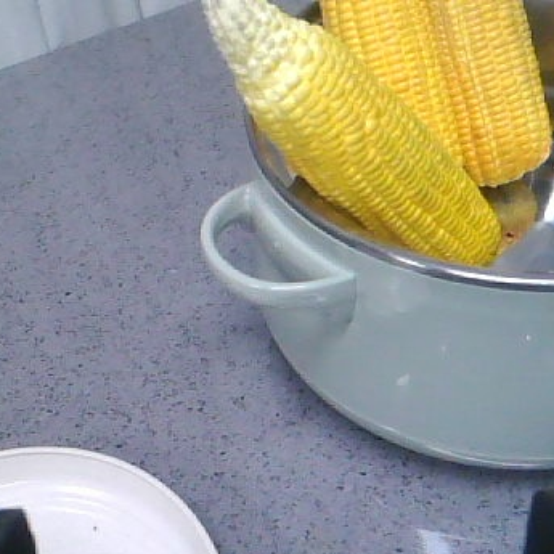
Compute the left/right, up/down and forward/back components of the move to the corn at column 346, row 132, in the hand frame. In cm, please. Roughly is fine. 3 cm to the right, 4 cm up and 19 cm forward.
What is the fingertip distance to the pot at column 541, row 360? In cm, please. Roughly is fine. Around 19 cm, I'd say.
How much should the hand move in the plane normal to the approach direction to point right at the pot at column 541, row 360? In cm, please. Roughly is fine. Shift 10 cm to the right and 4 cm down.
